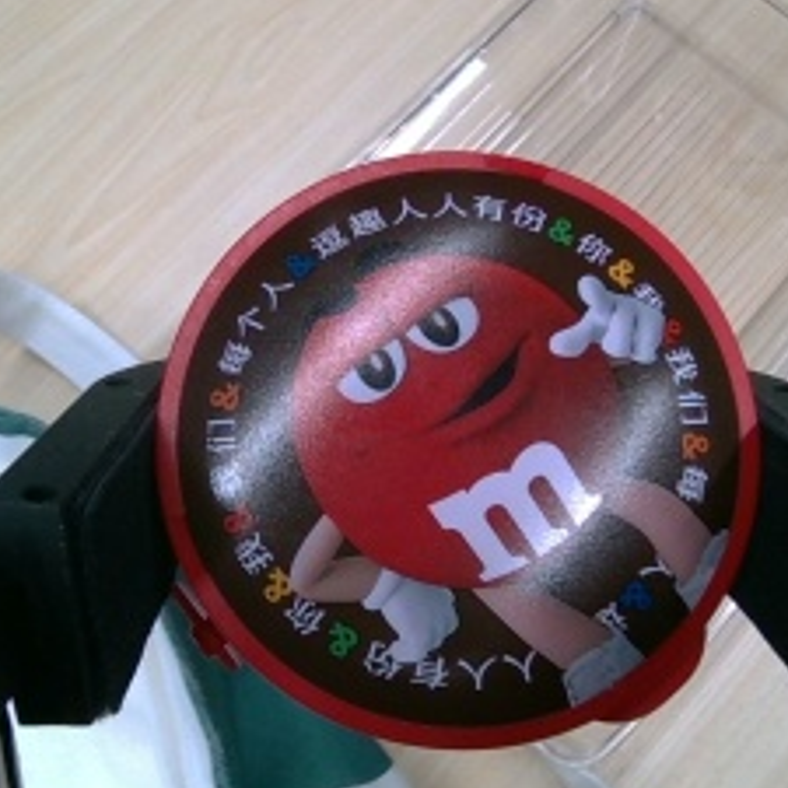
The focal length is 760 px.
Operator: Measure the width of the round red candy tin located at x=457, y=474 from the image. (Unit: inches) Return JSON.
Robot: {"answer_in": 2.6}
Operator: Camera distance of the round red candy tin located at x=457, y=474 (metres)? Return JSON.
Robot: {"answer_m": 0.084}
